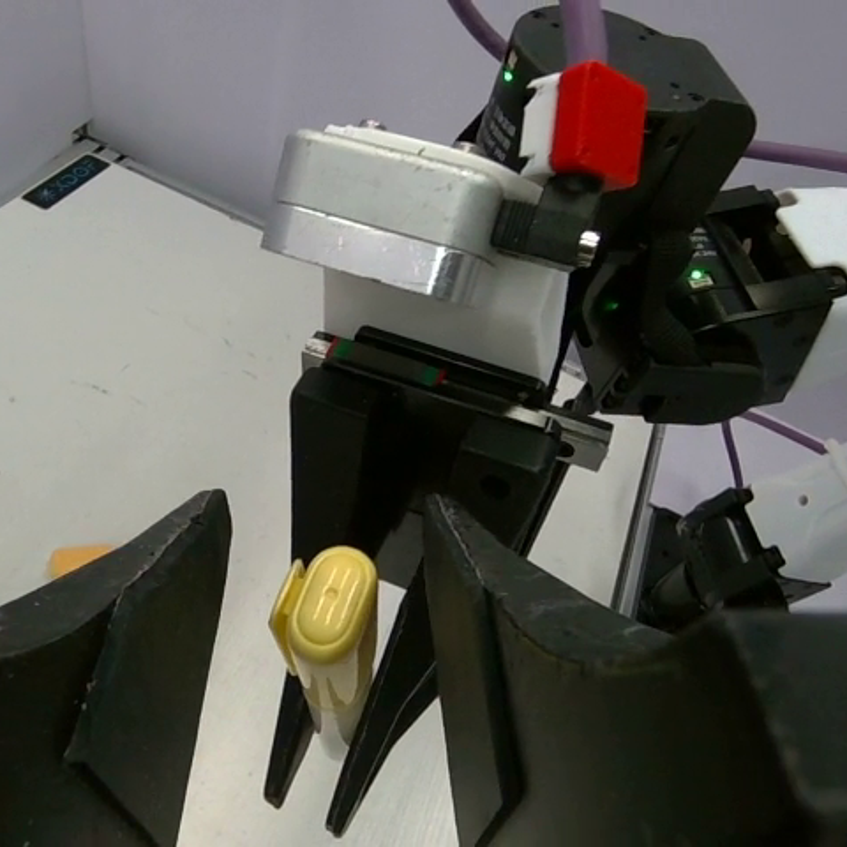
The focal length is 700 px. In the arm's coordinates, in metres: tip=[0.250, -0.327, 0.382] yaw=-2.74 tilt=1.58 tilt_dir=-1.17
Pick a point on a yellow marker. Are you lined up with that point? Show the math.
Yellow marker: pixel (323, 613)
Going straight down, the gripper lands at: (228, 826)
Offset right in the image ~ 0.001 m
Offset up in the image ~ -0.026 m, ignoring height (the point only appears above the landing spot because of the viewpoint)
Image right, in the arm's axes = (cos(yaw), sin(yaw)) = (cos(-2.74), sin(-2.74)) = (-0.920, -0.391)
Image up, in the arm's axes = (-sin(yaw), cos(yaw)) = (0.391, -0.920)
Move = offset right * image right + offset up * image up = 0.001 * (-0.920, -0.391) + (-0.026) * (0.391, -0.920) = (-0.011, 0.024) m
Goal = tip + move = (0.250, -0.327) + (-0.011, 0.024) = (0.239, -0.303) m
Length of the move = sqrt((-0.011)**2 + 0.024**2) = 0.026 m
Lined up (within 0.02 m)? 0.026 >= 0.02, so no
